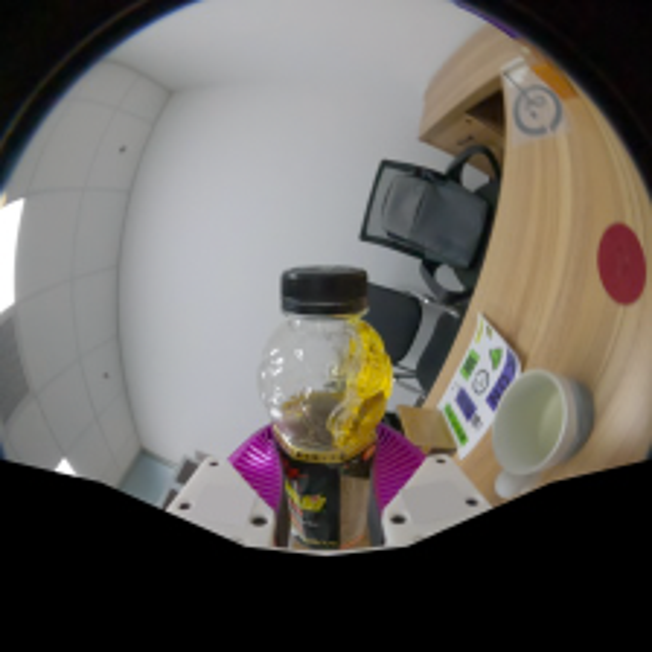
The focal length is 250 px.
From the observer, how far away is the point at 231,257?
1.446m

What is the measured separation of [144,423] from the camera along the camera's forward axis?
2.018m

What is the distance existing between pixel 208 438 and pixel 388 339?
6.023 feet

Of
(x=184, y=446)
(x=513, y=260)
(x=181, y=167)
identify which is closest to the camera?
(x=513, y=260)

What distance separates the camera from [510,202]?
0.309 meters

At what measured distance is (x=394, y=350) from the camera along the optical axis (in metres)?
1.280

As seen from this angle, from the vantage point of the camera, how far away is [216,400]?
5.929 ft

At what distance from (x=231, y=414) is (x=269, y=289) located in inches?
42.48

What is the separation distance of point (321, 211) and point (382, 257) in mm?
444

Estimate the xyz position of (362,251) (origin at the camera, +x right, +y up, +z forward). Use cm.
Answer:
(20.0, 42.1, 142.1)

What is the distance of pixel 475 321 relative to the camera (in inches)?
15.18

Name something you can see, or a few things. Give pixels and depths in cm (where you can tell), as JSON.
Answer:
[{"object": "white cup", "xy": [539, 429]}, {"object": "bottle", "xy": [324, 385], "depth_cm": 9.1}]

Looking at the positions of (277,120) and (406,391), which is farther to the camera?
(406,391)

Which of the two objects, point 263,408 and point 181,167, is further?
point 263,408

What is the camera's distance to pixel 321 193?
1312 millimetres

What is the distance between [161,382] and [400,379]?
6.198ft

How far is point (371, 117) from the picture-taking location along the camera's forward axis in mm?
1122

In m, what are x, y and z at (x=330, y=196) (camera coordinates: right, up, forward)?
(0.015, 0.728, 1.318)
